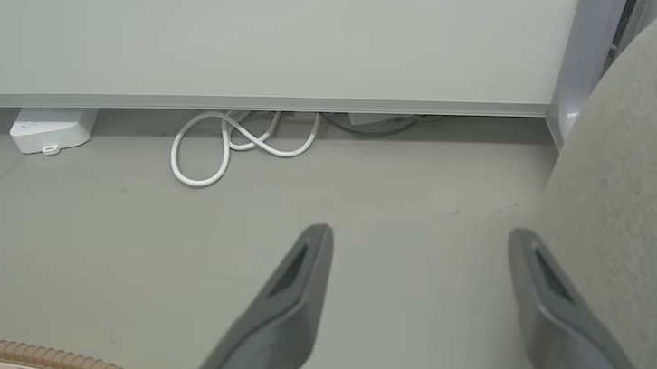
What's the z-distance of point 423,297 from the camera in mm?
450 millimeters
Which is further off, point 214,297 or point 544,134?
Point 544,134
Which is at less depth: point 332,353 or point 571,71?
Point 332,353
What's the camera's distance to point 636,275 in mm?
153 millimeters
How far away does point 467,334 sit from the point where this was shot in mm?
411 millimeters
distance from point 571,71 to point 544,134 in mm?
142 millimeters
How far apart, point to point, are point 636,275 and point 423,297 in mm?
309 millimeters
